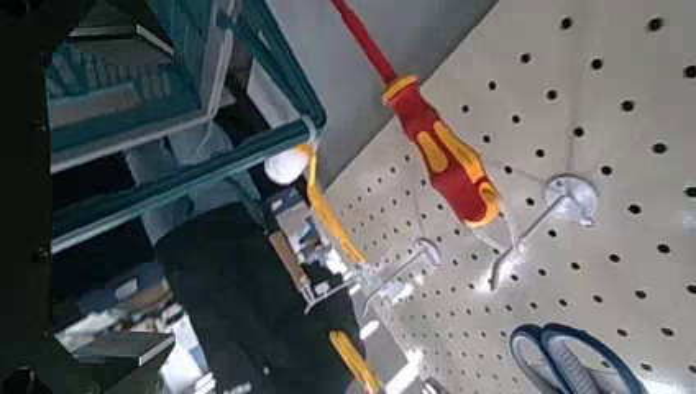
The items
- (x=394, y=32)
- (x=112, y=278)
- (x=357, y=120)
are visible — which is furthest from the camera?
(x=112, y=278)

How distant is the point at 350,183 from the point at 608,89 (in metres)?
0.291

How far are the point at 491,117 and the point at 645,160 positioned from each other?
0.317 feet

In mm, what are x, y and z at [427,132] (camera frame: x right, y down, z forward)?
(45, -40, 206)

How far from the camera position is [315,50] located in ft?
1.436

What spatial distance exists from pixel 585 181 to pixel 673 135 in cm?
5.1

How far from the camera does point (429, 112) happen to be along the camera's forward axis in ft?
0.679

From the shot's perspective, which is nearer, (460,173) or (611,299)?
(460,173)

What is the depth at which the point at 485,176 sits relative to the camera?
20.4cm

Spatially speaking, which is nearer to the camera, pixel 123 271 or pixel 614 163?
pixel 614 163

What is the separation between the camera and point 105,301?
1530 mm

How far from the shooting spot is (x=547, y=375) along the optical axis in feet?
1.102

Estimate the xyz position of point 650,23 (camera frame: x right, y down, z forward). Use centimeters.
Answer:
(14.9, -8.8, 17.6)

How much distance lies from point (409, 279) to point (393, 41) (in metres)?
0.275

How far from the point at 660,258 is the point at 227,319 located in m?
0.939

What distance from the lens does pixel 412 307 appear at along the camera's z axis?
1.557 feet

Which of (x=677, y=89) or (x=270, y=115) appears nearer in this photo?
(x=677, y=89)

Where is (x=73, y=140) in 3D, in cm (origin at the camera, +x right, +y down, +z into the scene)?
(-25.6, -5.6, 32.6)

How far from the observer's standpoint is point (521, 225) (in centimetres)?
28.4

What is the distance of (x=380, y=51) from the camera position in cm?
21.9

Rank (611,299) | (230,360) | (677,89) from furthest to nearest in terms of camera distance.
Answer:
(230,360) → (611,299) → (677,89)

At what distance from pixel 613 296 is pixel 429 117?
0.620 feet

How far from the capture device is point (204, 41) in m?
0.296
